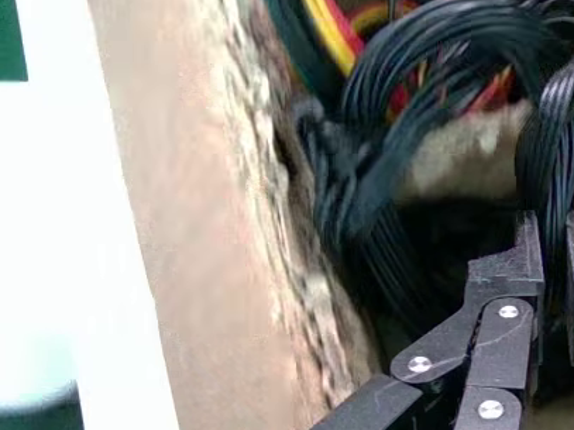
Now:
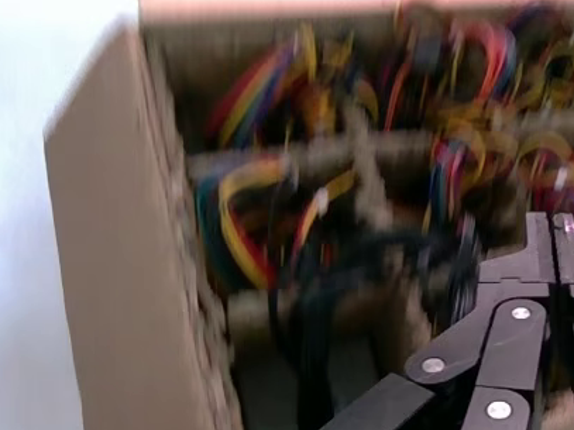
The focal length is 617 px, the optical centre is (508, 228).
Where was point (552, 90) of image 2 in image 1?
out of view
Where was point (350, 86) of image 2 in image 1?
out of view
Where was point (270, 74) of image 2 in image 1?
out of view
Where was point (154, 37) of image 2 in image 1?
out of view
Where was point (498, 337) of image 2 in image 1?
on the gripper
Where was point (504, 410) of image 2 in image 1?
on the gripper
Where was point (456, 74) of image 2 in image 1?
out of view
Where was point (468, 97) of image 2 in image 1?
out of view
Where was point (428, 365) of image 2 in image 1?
on the gripper
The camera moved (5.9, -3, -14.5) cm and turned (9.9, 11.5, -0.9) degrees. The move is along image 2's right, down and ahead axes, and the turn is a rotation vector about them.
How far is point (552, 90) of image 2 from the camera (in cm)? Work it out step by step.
Same point in image 1: out of view, so can't triangulate
Estimated depth ≈ 41.1 cm
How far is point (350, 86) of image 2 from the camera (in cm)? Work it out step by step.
Same point in image 1: out of view, so can't triangulate
Estimated depth ≈ 34.5 cm
